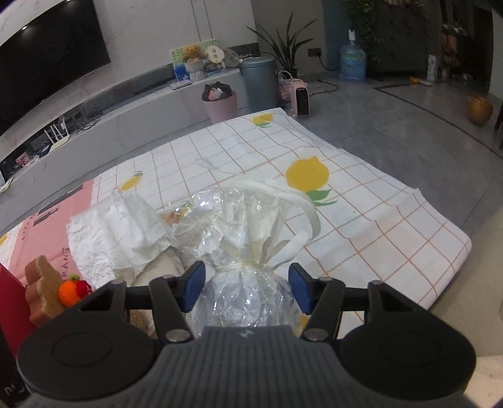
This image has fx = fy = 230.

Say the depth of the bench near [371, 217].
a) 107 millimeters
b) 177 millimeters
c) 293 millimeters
c
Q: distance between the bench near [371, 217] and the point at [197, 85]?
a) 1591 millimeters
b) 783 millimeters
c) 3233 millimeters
a
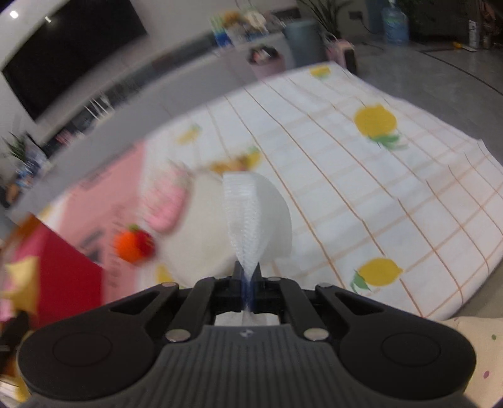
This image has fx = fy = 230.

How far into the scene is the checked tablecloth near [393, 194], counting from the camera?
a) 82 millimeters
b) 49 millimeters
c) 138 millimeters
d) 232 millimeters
d
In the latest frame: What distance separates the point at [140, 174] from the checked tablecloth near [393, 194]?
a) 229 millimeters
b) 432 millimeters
b
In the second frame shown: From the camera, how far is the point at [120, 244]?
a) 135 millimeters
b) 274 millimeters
b
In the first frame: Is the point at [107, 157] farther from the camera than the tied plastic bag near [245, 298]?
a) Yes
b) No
a
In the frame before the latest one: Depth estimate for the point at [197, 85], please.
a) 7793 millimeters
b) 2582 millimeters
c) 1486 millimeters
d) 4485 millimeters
c
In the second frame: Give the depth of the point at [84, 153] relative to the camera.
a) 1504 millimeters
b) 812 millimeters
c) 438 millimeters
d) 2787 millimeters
a
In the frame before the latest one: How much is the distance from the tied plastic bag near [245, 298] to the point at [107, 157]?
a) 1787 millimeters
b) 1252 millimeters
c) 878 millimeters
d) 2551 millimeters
a
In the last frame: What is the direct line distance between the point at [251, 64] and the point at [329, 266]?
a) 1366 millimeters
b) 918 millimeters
a
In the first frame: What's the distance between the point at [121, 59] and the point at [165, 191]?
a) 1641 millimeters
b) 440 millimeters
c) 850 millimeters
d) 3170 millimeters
a
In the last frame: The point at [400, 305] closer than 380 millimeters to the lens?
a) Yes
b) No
a
